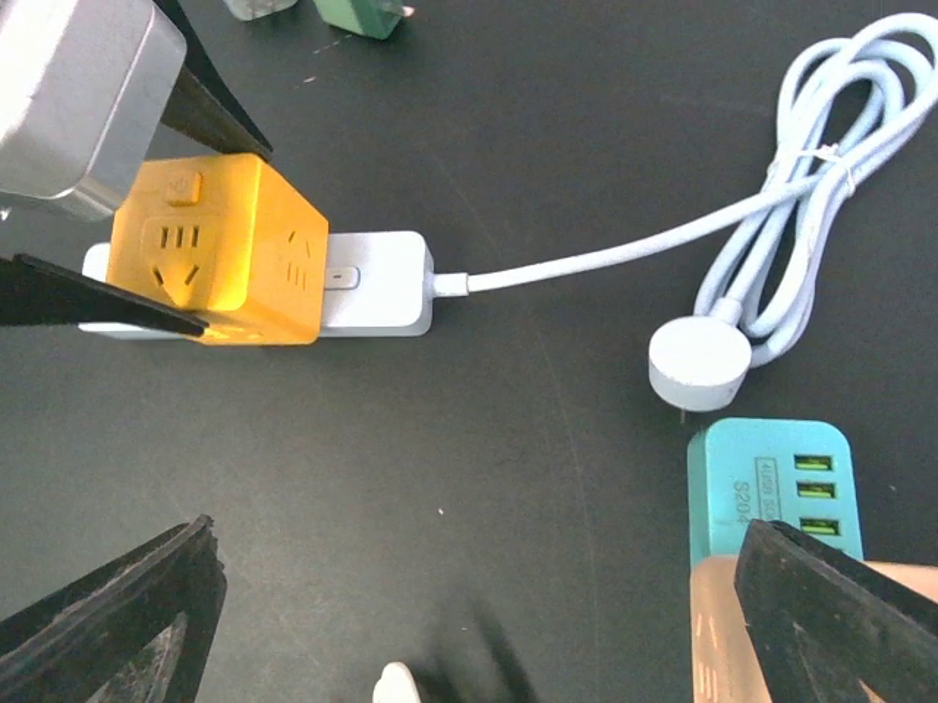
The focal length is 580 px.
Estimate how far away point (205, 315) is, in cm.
20.0
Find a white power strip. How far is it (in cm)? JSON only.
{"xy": [378, 271], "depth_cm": 25.7}
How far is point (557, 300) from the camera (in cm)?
27.1
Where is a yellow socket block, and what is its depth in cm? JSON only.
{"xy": [216, 237], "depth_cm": 19.8}
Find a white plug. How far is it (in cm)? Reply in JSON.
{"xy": [698, 355], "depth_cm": 22.0}
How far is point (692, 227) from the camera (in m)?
0.228
